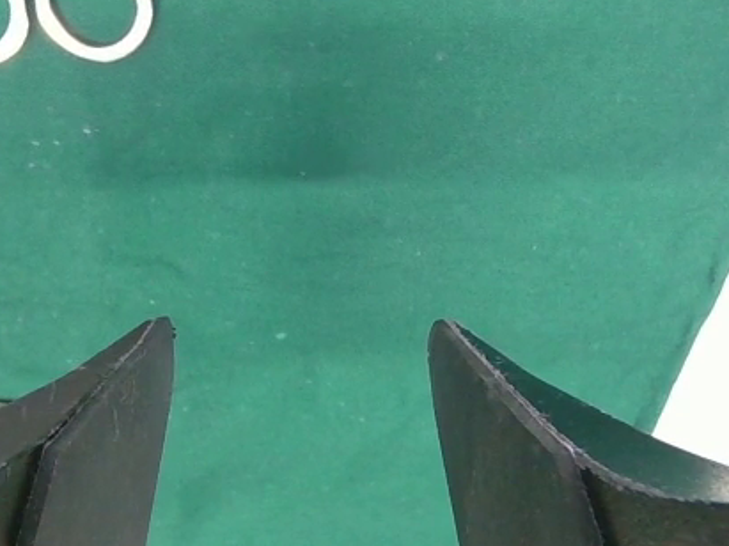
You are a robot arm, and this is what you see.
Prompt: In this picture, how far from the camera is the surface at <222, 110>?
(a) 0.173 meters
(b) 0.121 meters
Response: a

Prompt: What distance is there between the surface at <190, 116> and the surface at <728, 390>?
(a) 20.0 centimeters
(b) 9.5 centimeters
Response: a

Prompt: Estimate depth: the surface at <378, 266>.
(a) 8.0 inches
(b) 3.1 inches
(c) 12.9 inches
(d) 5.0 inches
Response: a

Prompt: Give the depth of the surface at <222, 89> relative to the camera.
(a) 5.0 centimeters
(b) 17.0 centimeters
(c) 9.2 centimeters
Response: b

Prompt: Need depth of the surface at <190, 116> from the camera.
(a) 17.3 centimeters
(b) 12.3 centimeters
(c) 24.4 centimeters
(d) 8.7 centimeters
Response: a

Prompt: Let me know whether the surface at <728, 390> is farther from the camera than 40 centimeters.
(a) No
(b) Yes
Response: a

